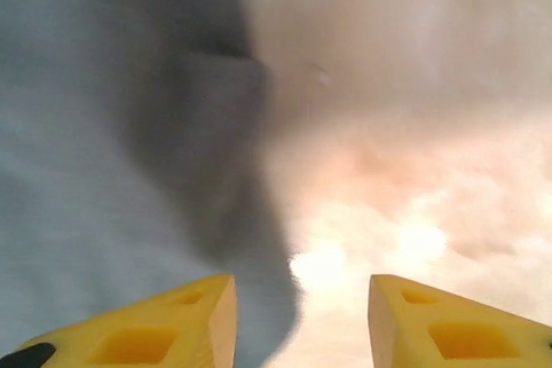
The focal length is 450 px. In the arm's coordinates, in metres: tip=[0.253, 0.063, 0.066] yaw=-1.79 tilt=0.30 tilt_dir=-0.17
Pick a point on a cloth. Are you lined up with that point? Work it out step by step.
Cloth: at (100, 80)
Where the gripper would land: (303, 209)
Gap right in the image: about -0.064 m
Gap up in the image: about 0.042 m
Image right, in the arm's axes = (cos(yaw), sin(yaw)) = (cos(-1.79), sin(-1.79)) = (-0.217, -0.976)
Image up, in the arm's axes = (-sin(yaw), cos(yaw)) = (0.976, -0.217)
Move = gap right * image right + gap up * image up = -0.064 * (-0.217, -0.976) + 0.042 * (0.976, -0.217) = (0.055, 0.053) m
Target = tip + move = (0.253, 0.063) + (0.055, 0.053) = (0.308, 0.116) m
Distance to move = sqrt(0.055^2 + 0.053^2) = 0.076 m
Lined up (within 0.02 m)? 0.076 >= 0.02, so no
